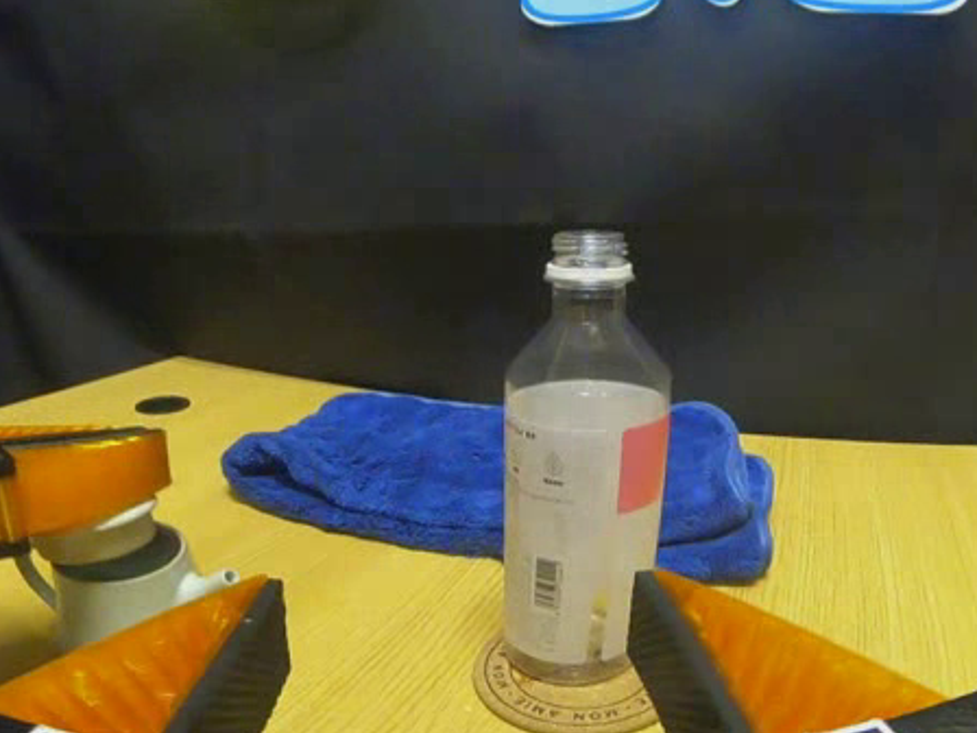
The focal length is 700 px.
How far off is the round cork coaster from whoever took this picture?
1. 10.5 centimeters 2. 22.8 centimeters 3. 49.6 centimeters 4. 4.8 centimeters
2.
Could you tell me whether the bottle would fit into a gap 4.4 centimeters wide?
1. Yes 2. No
2.
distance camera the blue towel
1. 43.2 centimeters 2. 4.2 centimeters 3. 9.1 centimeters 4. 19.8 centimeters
1.
